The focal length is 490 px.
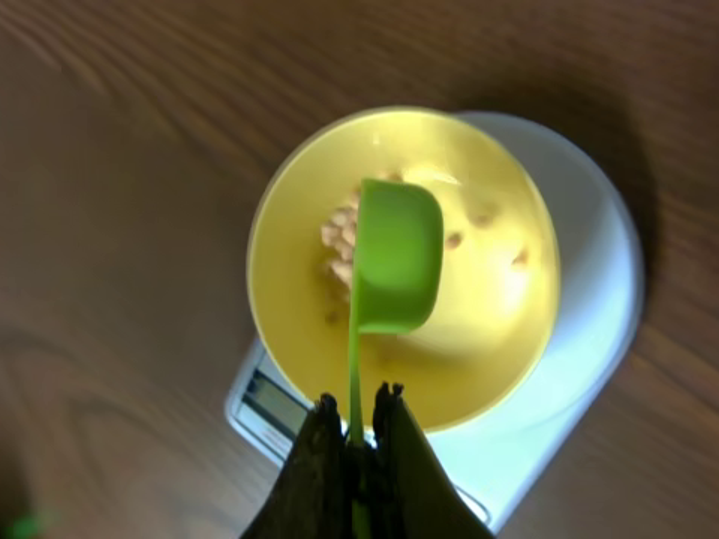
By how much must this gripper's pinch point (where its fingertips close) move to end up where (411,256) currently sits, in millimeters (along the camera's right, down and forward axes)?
(16, -38, 29)

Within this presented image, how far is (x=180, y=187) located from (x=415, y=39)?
0.171 m

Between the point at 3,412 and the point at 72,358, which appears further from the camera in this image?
the point at 3,412

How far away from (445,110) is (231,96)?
0.134 metres

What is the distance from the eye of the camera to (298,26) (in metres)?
0.281

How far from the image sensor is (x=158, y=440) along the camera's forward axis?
1.062ft

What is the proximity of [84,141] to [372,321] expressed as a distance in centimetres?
31.8

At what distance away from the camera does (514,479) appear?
0.222m

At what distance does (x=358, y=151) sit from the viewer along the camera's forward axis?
0.656 feet

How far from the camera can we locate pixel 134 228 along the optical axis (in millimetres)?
328

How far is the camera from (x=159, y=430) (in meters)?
0.323

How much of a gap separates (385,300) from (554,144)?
4.83 inches

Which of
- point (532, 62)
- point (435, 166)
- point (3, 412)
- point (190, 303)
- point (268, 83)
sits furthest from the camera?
point (3, 412)

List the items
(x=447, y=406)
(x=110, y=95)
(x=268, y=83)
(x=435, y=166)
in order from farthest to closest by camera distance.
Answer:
(x=110, y=95) → (x=268, y=83) → (x=435, y=166) → (x=447, y=406)

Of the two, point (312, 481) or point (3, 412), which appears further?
point (3, 412)

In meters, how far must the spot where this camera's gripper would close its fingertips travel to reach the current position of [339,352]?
0.119

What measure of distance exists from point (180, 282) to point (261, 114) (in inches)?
4.70

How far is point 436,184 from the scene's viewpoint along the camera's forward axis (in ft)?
0.690

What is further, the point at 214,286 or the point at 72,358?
the point at 72,358

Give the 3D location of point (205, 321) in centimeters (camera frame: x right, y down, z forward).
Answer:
(-9.8, 3.3, 30.7)

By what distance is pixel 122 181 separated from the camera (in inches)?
13.02

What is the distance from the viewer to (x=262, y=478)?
29.5 centimetres

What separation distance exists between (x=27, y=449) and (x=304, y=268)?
31.4 centimetres

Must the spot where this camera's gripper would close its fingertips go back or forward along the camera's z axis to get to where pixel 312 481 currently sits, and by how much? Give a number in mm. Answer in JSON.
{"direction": "back", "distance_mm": 27}

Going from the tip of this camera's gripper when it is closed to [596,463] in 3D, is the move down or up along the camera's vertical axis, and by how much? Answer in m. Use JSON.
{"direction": "down", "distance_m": 0.056}

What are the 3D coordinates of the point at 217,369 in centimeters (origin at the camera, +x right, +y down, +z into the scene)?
(-8.9, 6.3, 30.5)

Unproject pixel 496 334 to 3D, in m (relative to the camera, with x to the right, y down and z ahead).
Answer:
(0.056, 0.026, 0.200)
